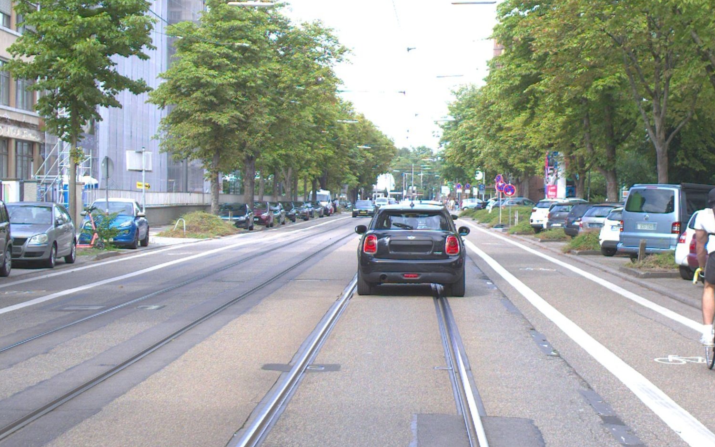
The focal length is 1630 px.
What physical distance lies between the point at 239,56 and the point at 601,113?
57.6ft

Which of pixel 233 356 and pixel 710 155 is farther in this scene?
pixel 710 155

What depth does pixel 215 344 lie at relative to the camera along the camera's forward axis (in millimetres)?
16699

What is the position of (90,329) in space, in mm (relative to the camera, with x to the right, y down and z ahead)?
(-2994, 1179, 18351)

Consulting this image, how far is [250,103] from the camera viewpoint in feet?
240

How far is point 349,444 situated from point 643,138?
58.9m

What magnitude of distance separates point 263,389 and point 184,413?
163 centimetres

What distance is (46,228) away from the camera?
36.1 metres

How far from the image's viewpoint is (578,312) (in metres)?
22.7

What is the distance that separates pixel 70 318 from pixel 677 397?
31.5 feet

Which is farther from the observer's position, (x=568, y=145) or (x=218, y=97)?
(x=568, y=145)

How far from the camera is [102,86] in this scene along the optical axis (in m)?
41.6

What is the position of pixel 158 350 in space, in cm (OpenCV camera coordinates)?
(-197, 125, 1621)

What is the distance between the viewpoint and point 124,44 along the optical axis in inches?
1662

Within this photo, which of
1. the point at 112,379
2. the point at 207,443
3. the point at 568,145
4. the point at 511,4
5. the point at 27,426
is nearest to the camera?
the point at 207,443

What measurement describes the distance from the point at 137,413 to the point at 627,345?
25.4 ft

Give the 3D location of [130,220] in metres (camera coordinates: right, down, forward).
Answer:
(-6.69, -0.08, 48.16)

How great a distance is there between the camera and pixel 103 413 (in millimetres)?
11539

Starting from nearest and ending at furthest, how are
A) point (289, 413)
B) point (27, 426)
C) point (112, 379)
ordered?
1. point (27, 426)
2. point (289, 413)
3. point (112, 379)

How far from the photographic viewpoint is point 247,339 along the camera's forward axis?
17363 mm

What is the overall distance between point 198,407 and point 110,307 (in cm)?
1066

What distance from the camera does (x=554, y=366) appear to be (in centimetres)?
1533

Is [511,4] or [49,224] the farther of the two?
[511,4]
